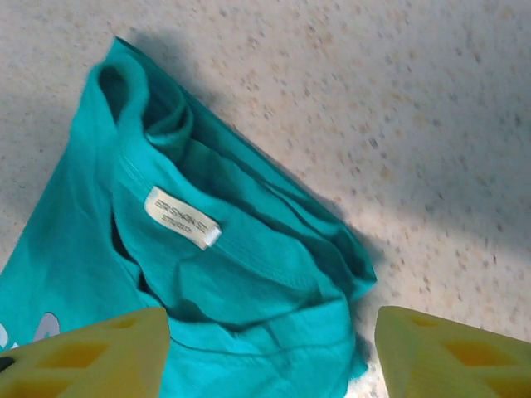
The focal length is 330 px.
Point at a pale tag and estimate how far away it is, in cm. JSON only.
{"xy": [172, 213], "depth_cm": 16.6}
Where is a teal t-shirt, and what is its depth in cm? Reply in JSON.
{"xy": [255, 273], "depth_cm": 16.2}
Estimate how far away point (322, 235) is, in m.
0.160
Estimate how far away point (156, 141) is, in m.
0.159
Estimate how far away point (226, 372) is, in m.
0.162
